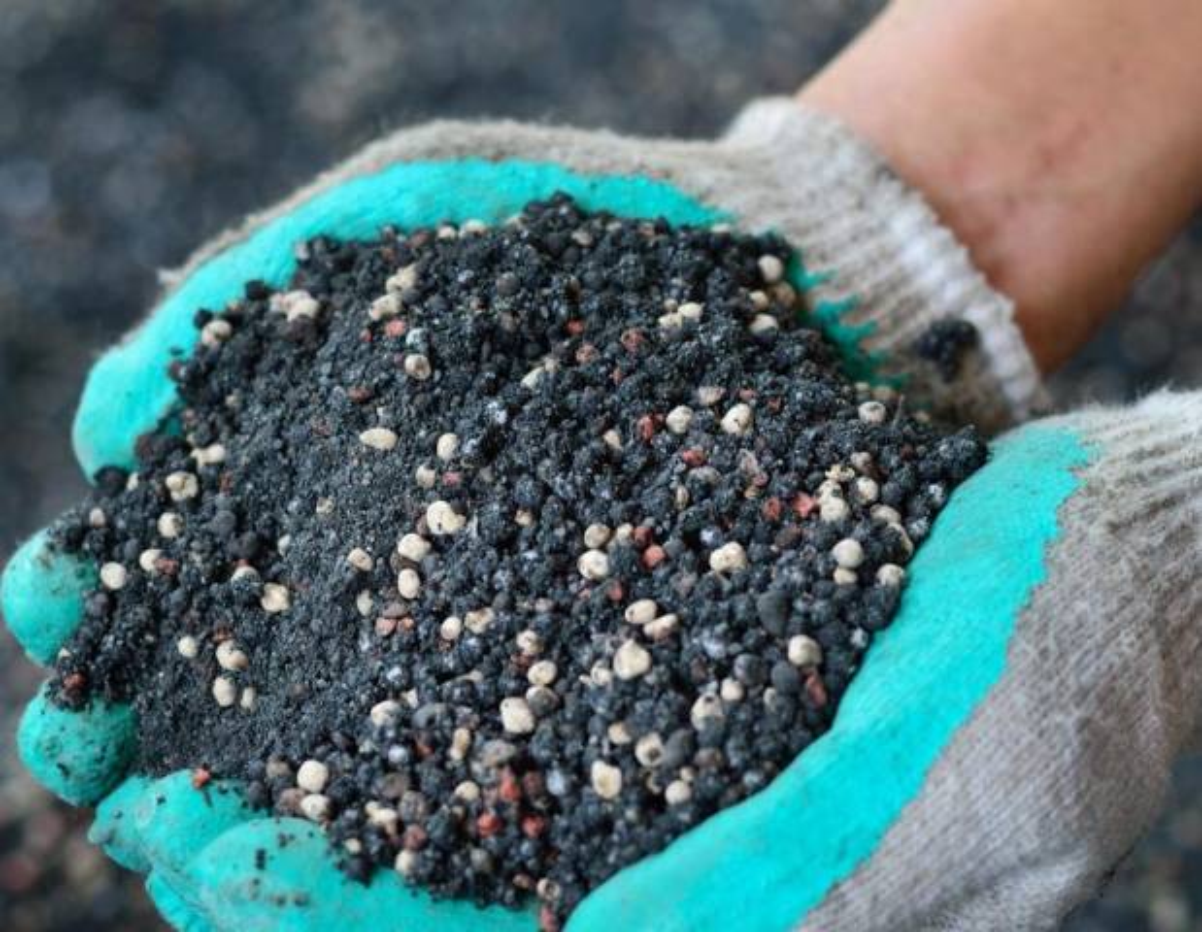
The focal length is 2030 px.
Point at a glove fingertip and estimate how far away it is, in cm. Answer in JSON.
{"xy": [76, 746], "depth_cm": 34.5}
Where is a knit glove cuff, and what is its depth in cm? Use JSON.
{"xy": [890, 265], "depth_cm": 39.1}
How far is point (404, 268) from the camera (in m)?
0.356
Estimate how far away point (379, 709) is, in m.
0.319
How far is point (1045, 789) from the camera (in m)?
0.300
